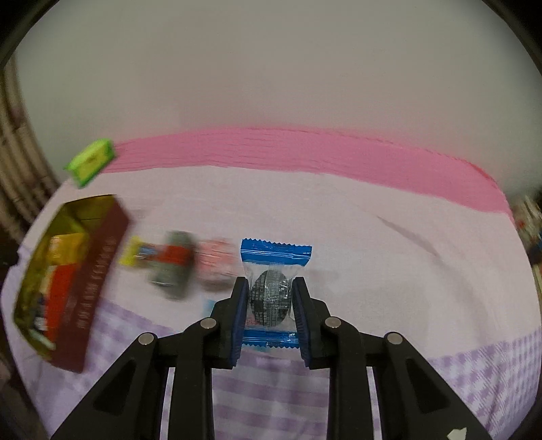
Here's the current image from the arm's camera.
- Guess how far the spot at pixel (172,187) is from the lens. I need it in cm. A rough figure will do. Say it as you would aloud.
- twenty-nine centimetres
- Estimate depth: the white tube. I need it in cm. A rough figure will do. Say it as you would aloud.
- white tube not found
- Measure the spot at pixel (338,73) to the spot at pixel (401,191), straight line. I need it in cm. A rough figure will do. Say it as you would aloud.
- twenty-three centimetres
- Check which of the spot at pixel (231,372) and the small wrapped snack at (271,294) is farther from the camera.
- the spot at pixel (231,372)
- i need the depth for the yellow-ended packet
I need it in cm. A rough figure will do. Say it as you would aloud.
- twenty centimetres
